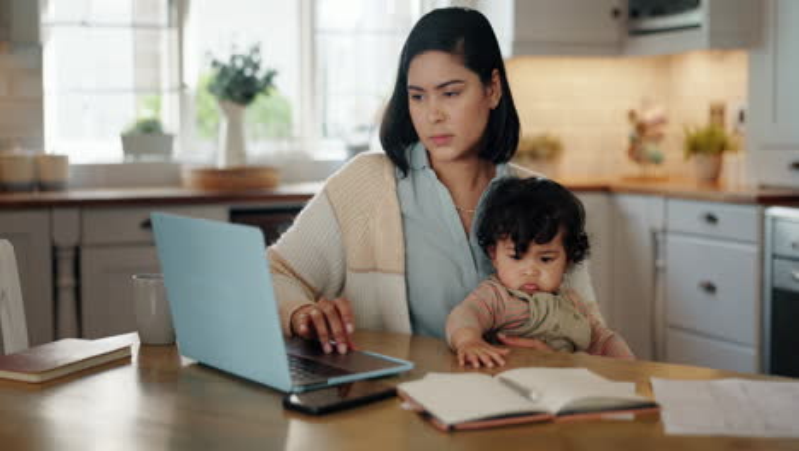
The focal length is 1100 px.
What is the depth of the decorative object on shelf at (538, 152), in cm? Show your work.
Opposite edges: (519, 144), (560, 159)
Physical size parallel to the image plane ≈ 20.6 cm
Size in the image = √((560 − 519)² + (159 − 144)²) = 44 px
Distance = focal length × physical size ÷ size in the image = 1100 × 20.6 ÷ 44 = 515.0 cm
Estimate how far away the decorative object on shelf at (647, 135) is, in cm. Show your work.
Opposite edges: (648, 102), (648, 179)
Physical size parallel to the image plane ≈ 35.8 cm
Size in the image = 179 − 102 = 77 px
Distance = focal length × physical size ÷ size in the image = 1100 × 35.8 ÷ 77 = 511.4 cm
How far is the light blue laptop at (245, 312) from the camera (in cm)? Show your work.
Opposite edges: (153, 211), (348, 382)
Physical size parallel to the image plane ≈ 37.4 cm
Size in the image = √((348 − 153)² + (382 − 211)²) = 259 px
Distance = focal length × physical size ÷ size in the image = 1100 × 37.4 ÷ 259 = 158.8 cm
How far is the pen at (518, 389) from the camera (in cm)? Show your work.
Opposite edges: (499, 378), (533, 396)
Physical size parallel to the image plane ≈ 5.2 cm
Size in the image = √((533 − 499)² + (396 − 378)²) = 38 px
Distance = focal length × physical size ÷ size in the image = 1100 × 5.2 ÷ 38 = 150.5 cm
